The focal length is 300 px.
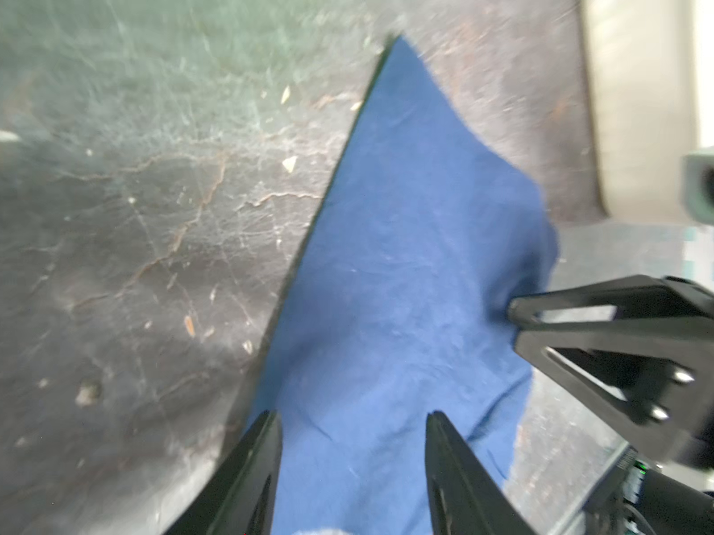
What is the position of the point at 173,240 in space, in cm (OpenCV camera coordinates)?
(-6.0, -0.9, 9.7)

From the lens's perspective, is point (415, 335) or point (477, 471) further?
point (415, 335)

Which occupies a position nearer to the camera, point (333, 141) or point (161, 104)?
point (161, 104)

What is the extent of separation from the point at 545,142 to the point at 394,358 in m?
0.192

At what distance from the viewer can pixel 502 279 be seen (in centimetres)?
19.2

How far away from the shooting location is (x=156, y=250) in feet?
0.310

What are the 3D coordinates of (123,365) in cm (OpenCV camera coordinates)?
(-7.2, 2.8, 9.2)

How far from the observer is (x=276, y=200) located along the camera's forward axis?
0.114 meters

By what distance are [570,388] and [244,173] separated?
188mm

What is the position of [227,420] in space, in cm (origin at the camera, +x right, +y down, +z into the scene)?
(-4.7, 5.2, 11.0)

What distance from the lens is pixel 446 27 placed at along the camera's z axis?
159 millimetres

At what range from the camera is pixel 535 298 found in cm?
18.7

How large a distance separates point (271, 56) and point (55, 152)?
0.074 m

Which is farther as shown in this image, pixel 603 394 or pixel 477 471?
pixel 603 394

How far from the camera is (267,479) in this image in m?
0.083

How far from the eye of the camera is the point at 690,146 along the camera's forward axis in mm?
210

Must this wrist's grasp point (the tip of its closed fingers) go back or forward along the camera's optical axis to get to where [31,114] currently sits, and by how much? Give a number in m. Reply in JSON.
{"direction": "back", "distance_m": 0.019}

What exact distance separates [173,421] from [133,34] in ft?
0.377

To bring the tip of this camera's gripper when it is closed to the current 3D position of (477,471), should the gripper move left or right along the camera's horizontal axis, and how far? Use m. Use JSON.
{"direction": "right", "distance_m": 0.030}

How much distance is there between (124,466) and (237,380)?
0.038 metres

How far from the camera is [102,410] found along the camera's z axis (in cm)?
9.0

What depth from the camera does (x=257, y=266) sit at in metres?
0.112

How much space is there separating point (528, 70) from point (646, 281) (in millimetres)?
146

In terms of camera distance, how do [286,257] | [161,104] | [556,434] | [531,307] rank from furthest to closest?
[556,434]
[531,307]
[286,257]
[161,104]

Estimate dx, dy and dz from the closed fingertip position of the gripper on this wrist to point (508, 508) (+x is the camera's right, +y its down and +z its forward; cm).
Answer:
(3.3, -0.3, -3.4)

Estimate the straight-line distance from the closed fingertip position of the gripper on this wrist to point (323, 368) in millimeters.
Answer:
34

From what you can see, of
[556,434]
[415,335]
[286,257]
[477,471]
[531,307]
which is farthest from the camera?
[556,434]
